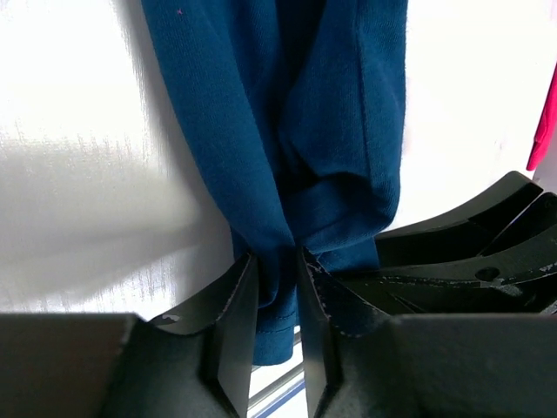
Q: Find the depth of the spot at pixel (x=504, y=108).
[a] 13.0 cm
[b] 22.1 cm
[c] 37.6 cm
[d] 63.8 cm
A: c
Q: Depth comparison between the spot at pixel (x=42, y=255) and the spot at pixel (x=470, y=273): which is farther?
[a] the spot at pixel (x=42, y=255)
[b] the spot at pixel (x=470, y=273)
A: b
Q: Can you see whether the spot at pixel (x=16, y=309) or the spot at pixel (x=266, y=394) is farther from the camera?
[a] the spot at pixel (x=16, y=309)
[b] the spot at pixel (x=266, y=394)
A: b
Q: The spot at pixel (x=466, y=75) vs the spot at pixel (x=133, y=328): how much deeper into the scene is the first?
[a] 24.1 cm
[b] 37.6 cm
A: a
Q: Find the distance between the spot at pixel (x=466, y=75) and the spot at pixel (x=266, y=394).
[a] 13.3 cm
[b] 6.2 cm
[c] 28.6 cm
[d] 2.9 cm
A: c
